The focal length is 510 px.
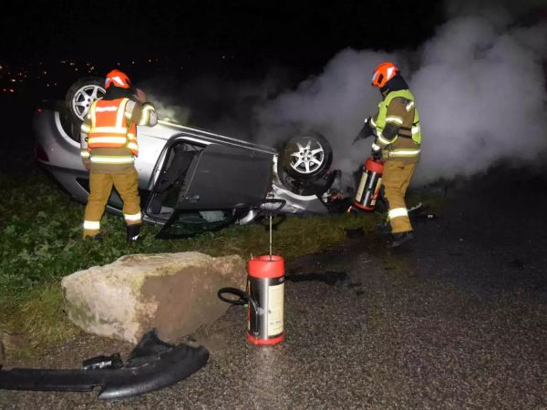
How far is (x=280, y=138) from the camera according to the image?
288 inches

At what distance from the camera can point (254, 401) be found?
9.37 ft

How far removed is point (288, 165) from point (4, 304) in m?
3.73

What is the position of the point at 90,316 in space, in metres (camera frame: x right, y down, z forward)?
(-1.27, 0.78, 3.55)

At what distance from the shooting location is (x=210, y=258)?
3984 mm

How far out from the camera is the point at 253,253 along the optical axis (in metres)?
5.31

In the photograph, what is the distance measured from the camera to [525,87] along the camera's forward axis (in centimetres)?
826

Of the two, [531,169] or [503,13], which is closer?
[503,13]

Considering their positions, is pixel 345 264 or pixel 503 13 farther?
pixel 503 13

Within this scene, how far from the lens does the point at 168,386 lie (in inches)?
117

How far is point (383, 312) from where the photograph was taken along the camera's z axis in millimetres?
3970

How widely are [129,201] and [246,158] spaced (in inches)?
51.9

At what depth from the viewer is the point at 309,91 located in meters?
8.09

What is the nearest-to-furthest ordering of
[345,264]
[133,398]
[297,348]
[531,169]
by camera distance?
[133,398]
[297,348]
[345,264]
[531,169]

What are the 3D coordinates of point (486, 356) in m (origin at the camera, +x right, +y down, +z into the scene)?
(1.38, 0.98, 3.31)

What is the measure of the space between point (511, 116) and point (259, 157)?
505cm

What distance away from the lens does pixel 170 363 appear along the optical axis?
124 inches

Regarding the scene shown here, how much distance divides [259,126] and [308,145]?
4.60 ft

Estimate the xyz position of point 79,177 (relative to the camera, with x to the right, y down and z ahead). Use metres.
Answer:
(-2.11, -0.30, 5.55)

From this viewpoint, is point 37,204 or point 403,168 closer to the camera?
point 403,168

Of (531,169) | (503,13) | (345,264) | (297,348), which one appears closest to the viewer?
(297,348)

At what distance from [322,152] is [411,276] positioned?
7.98 feet

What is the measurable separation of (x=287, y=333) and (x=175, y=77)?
2721cm
